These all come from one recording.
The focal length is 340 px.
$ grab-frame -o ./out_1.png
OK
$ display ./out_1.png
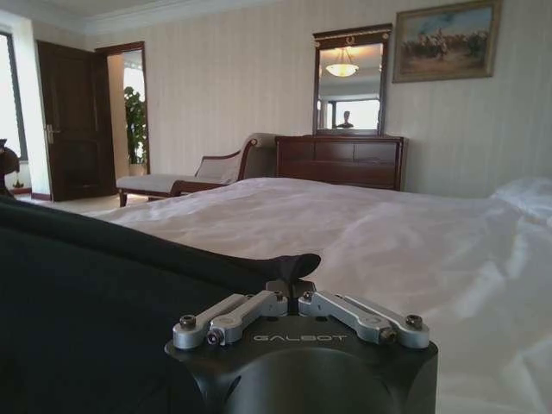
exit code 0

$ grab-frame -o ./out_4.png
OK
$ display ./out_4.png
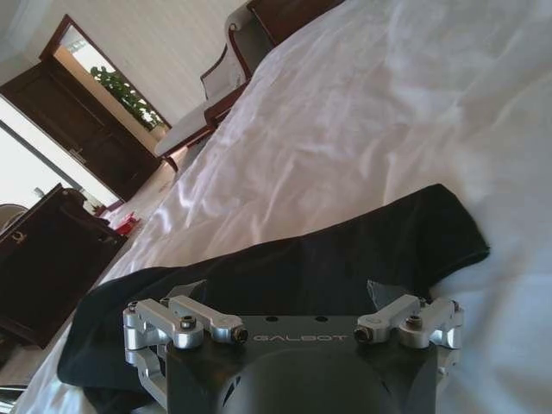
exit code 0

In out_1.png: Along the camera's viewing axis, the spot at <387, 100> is 10.4 feet out.
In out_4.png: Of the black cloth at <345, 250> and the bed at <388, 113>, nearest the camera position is the black cloth.
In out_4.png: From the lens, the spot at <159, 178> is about 15.0 feet away.
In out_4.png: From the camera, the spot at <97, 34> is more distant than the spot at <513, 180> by 12.4 feet.
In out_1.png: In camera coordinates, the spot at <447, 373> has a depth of 0.9 feet.
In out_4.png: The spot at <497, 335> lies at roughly 0.7 feet from the camera.
